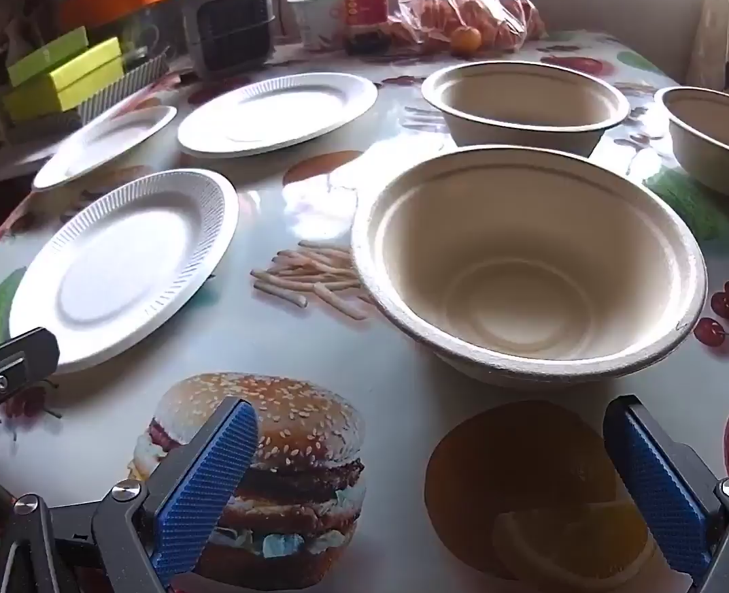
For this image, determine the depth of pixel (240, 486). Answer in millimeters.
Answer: Depth: 131 mm.
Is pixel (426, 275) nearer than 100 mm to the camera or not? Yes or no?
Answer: no
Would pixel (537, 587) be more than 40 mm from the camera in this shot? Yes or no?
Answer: yes
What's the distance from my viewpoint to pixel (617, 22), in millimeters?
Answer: Depth: 531 mm.
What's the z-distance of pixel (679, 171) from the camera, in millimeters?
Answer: About 229 mm from the camera.
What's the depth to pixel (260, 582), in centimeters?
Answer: About 10.8 cm from the camera.
